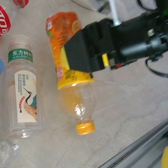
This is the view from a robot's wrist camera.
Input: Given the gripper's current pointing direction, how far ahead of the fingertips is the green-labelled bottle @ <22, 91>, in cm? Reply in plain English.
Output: The fingertips would come level with the green-labelled bottle @ <22, 91> after a forward move of 15.8 cm.
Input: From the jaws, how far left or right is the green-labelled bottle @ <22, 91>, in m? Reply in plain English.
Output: Laterally, the green-labelled bottle @ <22, 91> lies away from the gripper tips by 0.062 m to the left.
